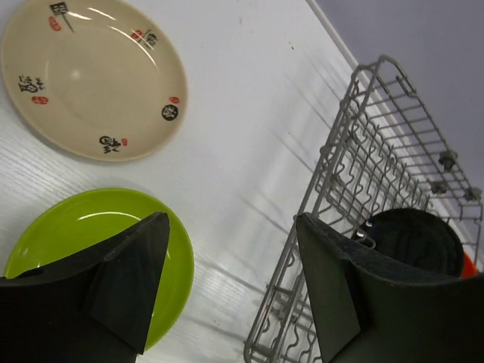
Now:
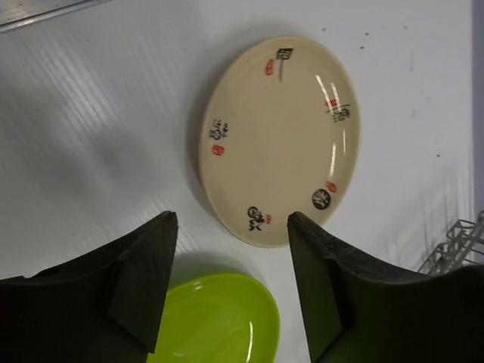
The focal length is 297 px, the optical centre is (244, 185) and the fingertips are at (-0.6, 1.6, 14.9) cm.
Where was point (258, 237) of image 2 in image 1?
[116, 156]
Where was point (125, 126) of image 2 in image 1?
out of view
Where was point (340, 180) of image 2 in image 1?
[179, 92]
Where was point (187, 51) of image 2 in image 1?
out of view
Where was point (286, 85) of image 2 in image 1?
[82, 33]
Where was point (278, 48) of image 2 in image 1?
[49, 5]
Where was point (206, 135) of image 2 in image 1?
[15, 90]
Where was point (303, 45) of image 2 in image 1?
out of view
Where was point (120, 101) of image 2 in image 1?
out of view
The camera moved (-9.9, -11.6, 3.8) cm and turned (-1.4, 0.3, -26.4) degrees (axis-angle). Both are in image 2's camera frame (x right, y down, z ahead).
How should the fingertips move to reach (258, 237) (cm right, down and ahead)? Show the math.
Same point in image 1: (116, 156)
Lens distortion: small
With the camera's turn undone = (116, 156) rotated by (1.4, -0.3, 26.4) degrees = (142, 94)
Disparity in y = 94 - 237 = -143 px
Pixels from centre = 94 - 185 = -91 px
Depth = (focal length × move down - pixels from centre × move ahead) / disparity = (297 × (-11.6) - (-91) × 3.8) / (-143) = (-3445.2 - (-345.8)) / (-143) = -3099.4 / (-143) = 21.7 cm
Right of the camera = (x - centre x) × depth / focal length = (258 - 244) × 21.7 / 297 = 1.0 cm
Down from the camera = (y - centre y) × depth / focal length = (237 - 185) × 21.7 / 297 = 3.8 cm
Offset = (right, down, depth) - fingertips = (1.0, 3.8, 21.7) - (-0.6, 1.6, 14.9) = (1.6, 2.2, 6.8) cm
If I closed now, would that point be between the fingertips? no
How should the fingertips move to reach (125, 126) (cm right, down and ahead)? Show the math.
Same point in image 1: out of view, so can't triangulate
Estimated depth ≈ 15.9 cm
Right of the camera = (x - centre x) × depth / focal length = (125 - 244) × 15.9 / 297 = -6.4 cm
Down from the camera = (y - centre y) × depth / focal length = (126 - 185) × 15.9 / 297 = -3.2 cm
Offset = (right, down, depth) - fingertips = (-6.4, -3.2, 15.9) - (-0.6, 1.6, 14.9) = (-5.8, -4.8, 1.0) cm
If I closed now, would that point be between the fingertips? no
